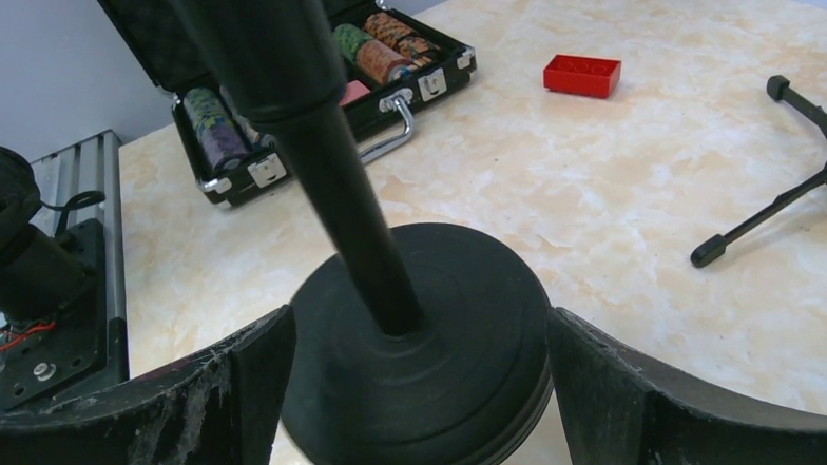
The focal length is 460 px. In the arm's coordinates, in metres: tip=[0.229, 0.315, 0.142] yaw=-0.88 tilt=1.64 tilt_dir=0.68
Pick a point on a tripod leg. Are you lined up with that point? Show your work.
Tripod leg: at (710, 250)
Spot straight below the gripper: (420, 319)
Gap right in the picture ≈ 0.159 m
Gap up in the picture ≈ 0.107 m
Picture right, in the arm's axes = (cos(yaw), sin(yaw)) = (cos(-0.88), sin(-0.88)) = (0.637, -0.771)
Picture up, in the arm's axes = (-sin(yaw), cos(yaw)) = (0.771, 0.637)
Move = gap right · picture right + gap up · picture up = 0.159 · (0.637, -0.771) + 0.107 · (0.771, 0.637) = (0.184, -0.054) m
Goal = tip + move = (0.229, 0.315) + (0.184, -0.054) = (0.413, 0.261) m
Length of the move = √(0.184² + (-0.054)²) = 0.192 m
Lined up (within 0.02 m)? 0.192 ≥ 0.02, so no
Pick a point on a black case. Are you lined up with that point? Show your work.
Black case: at (244, 178)
Spot straight below the gripper: (420, 319)
Gap right in the picture ≈ -0.185 m
Gap up in the picture ≈ 0.245 m
Picture right, in the arm's axes = (cos(yaw), sin(yaw)) = (cos(-0.88), sin(-0.88)) = (0.637, -0.771)
Picture up, in the arm's axes = (-sin(yaw), cos(yaw)) = (0.771, 0.637)
Move = gap right · picture right + gap up · picture up = -0.185 · (0.637, -0.771) + 0.245 · (0.771, 0.637) = (0.071, 0.299) m
Goal = tip + move = (0.229, 0.315) + (0.071, 0.299) = (0.300, 0.614) m
Length of the move = √(0.071² + 0.299²) = 0.307 m
Lined up (within 0.02 m)? 0.307 ≥ 0.02, so no
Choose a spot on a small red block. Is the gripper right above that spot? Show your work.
Small red block: at (576, 74)
Spot straight below the gripper: (420, 319)
Gap right in the picture ≈ 0.123 m
Gap up in the picture ≈ 0.325 m
Picture right, in the arm's axes = (cos(yaw), sin(yaw)) = (cos(-0.88), sin(-0.88)) = (0.637, -0.771)
Picture up, in the arm's axes = (-sin(yaw), cos(yaw)) = (0.771, 0.637)
Move = gap right · picture right + gap up · picture up = 0.123 · (0.637, -0.771) + 0.325 · (0.771, 0.637) = (0.329, 0.112) m
Goal = tip + move = (0.229, 0.315) + (0.329, 0.112) = (0.558, 0.427) m
Length of the move = √(0.329² + 0.112²) = 0.348 m
Lined up (within 0.02 m)? 0.348 ≥ 0.02, so no
